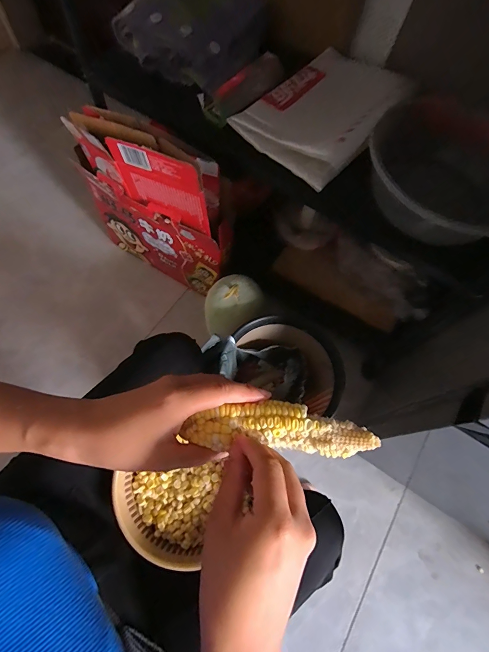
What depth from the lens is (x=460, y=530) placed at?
0.828m

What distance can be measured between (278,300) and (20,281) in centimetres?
82.6

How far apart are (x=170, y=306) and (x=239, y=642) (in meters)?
0.903

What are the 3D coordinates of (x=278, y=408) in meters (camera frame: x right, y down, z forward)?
(0.027, 0.065, 0.265)

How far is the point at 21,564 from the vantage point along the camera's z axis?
214 millimetres

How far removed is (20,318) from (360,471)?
42.03 inches

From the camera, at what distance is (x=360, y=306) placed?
95.6 centimetres

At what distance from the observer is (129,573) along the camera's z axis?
1.302ft

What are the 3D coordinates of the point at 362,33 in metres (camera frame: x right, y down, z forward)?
(0.253, -0.626, 0.722)

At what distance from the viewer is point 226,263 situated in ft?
3.373

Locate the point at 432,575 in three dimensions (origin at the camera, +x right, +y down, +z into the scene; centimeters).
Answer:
(44.2, 58.7, 79.3)

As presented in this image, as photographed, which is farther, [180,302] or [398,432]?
[180,302]

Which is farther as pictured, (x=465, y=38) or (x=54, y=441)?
(x=465, y=38)

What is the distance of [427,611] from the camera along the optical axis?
2.526ft

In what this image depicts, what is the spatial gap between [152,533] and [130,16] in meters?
0.999

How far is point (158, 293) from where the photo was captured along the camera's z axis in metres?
1.046

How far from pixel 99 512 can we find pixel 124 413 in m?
0.277

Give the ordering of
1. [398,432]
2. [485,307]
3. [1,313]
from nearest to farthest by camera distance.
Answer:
[398,432] < [485,307] < [1,313]

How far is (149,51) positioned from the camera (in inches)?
28.11

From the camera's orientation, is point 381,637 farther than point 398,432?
Yes

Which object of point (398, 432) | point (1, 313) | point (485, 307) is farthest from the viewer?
point (1, 313)

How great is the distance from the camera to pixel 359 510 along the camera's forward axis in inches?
33.00

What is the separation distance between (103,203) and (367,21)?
2.414 feet
